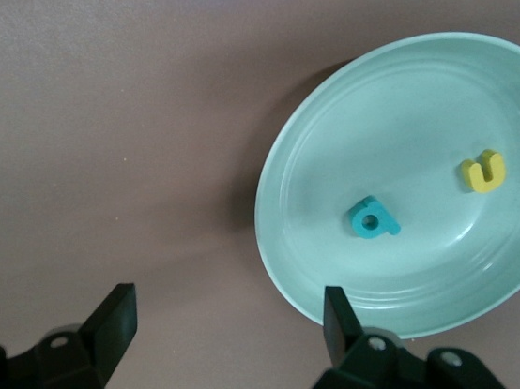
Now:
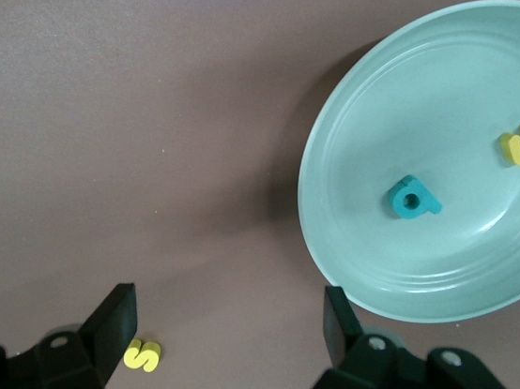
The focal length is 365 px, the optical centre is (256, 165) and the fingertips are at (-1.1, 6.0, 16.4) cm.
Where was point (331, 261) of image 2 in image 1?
[285, 274]
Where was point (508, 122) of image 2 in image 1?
[470, 149]
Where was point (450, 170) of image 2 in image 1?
[411, 193]
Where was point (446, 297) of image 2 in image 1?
[401, 314]
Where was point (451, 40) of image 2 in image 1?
[418, 67]
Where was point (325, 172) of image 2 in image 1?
[285, 188]
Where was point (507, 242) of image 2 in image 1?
[463, 264]
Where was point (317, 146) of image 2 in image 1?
[278, 161]
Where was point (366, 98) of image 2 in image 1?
[331, 118]
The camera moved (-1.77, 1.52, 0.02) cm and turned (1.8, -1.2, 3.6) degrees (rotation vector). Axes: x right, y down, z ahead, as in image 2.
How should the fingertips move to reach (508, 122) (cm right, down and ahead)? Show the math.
In image 1: (470, 149)
Lens distortion: small
With the camera's turn undone = (470, 149) rotated by (-1.8, 1.2, -3.6) degrees = (479, 147)
Shift in x = 479 − 508 = -29 px
Pixels from centre = 479 − 256 = 223 px
Depth = (focal length × move right − pixels from centre × move ahead) / shift = (365 × (-1.77) − 223 × 0.02) / (-29) = (-646.05 − 4.46) / (-29) = -650.51 / (-29) = 22.4 cm
Right of the camera ≈ 15.7 cm
Down from the camera ≈ -2.7 cm
From the fingertips = (right, down, depth) − fingertips = (15.7, -2.7, 22.4) − (-1.1, 6.0, 16.4) = (16.8, -8.7, 6.0) cm
Would the fingertips close on that exact spot? no
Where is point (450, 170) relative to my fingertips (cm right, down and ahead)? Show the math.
In image 1: (411, 193)
Lens distortion: small
With the camera's turn undone = (411, 193) rotated by (-1.8, 1.2, -3.6) degrees = (422, 195)
Shift in x = 422 − 450 = -28 px
Pixels from centre = 422 − 256 = 166 px
Depth = (focal length × move right − pixels from centre × move ahead) / shift = (365 × (-1.77) − 166 × 0.02) / (-28) = (-646.05 − 3.32) / (-28) = -649.37 / (-28) = 23.2 cm
Right of the camera = (x − centre x) × depth / focal length = (450 − 256) × 23.2 / 365 = 12.3 cm
Down from the camera = (y − centre y) × depth / focal length = (170 − 165) × 23.2 / 365 = 0.3 cm
From the fingertips = (right, down, depth) − fingertips = (12.3, 0.3, 23.2) − (-1.1, 6.0, 16.4) = (13.4, -5.7, 6.8) cm
Would the fingertips close on that exact spot? no
